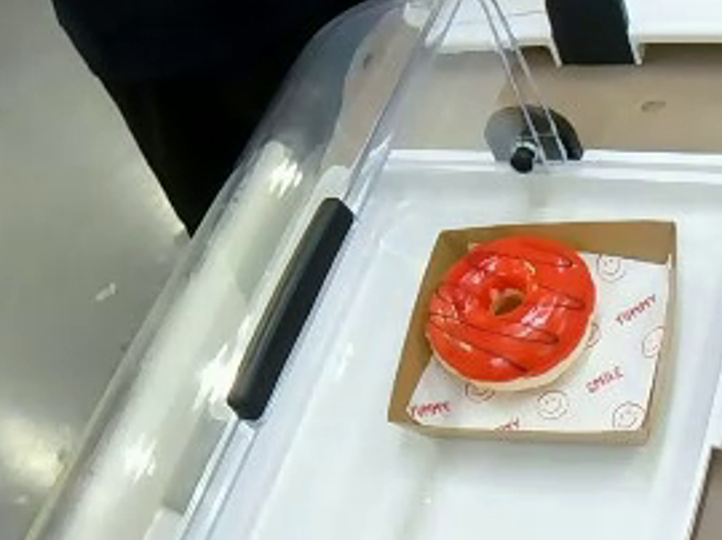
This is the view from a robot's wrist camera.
Please tell me the depth of the point at (463, 231) as seen from the camera. (Unit: centimeters) Digits only.
Answer:
56.5
Guess how far the point at (455, 332) is from the lens. (Unit: centimeters) Digits only.
Answer:
51.5
How far into the scene is the point at (49, 89), counting from the camera (centimeters)? Digits only.
Answer:
288.1
Can you measure the point at (49, 89) to the point at (450, 260) (centimeters)? Digits only.
Answer:
259.5
depth of the point at (520, 113)
(Unit: centimeters) Digits only.
Answer:
55.6
How much distance separates the camera from the point at (717, 439) (centimeters)? Digits only.
Answer:
43.3
what is distance between the point at (386, 535) and the point at (520, 113)
(Unit: centimeters) Digits only.
Answer:
25.2
What's the camera depth reading for the point at (386, 535) (centimeters)? Digits only.
Answer:
49.1
